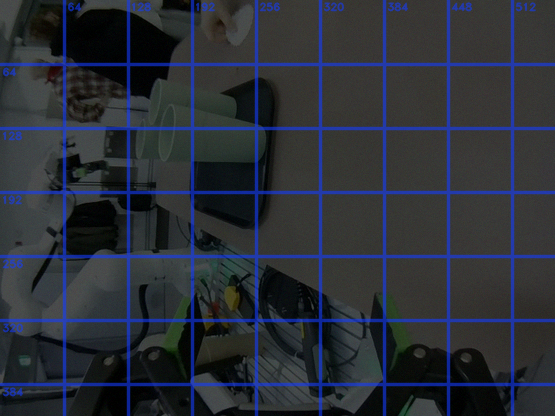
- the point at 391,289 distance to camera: 32 cm
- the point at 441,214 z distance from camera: 27 cm
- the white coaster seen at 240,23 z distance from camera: 59 cm
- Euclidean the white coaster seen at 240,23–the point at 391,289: 61 cm
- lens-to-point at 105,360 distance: 9 cm
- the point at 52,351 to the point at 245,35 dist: 512 cm
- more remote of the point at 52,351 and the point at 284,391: the point at 52,351
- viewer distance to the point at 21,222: 316 cm
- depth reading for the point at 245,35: 57 cm
